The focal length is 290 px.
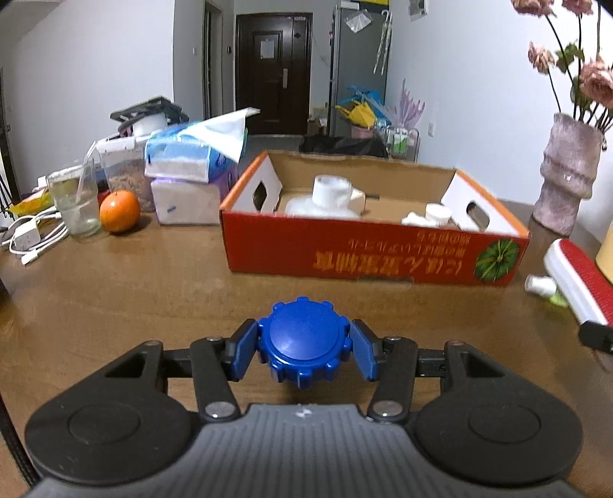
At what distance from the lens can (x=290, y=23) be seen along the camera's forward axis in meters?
3.27

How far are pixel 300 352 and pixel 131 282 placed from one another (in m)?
0.23

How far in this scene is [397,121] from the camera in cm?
197.4

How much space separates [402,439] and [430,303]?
231 millimetres

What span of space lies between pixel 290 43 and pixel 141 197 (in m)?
4.38

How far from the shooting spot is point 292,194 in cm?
45.0

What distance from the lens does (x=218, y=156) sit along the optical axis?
0.33 metres

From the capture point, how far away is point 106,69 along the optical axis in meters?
1.75

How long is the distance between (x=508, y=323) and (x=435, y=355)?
8.16 inches

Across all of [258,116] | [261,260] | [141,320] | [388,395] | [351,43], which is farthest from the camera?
[258,116]

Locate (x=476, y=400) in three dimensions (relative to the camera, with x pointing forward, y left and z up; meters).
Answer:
(0.056, -0.043, -0.036)

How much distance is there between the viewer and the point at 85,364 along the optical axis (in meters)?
0.17

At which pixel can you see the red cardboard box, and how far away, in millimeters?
(367, 252), 259 millimeters

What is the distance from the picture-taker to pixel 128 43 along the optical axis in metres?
1.66

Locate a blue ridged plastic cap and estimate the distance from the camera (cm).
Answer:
(302, 340), 13.5 cm

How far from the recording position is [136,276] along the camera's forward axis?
0.896ft

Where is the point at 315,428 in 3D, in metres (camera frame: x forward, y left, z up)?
(0.054, -0.002, -0.037)

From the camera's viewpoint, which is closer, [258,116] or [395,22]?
[395,22]

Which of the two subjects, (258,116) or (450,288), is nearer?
(450,288)
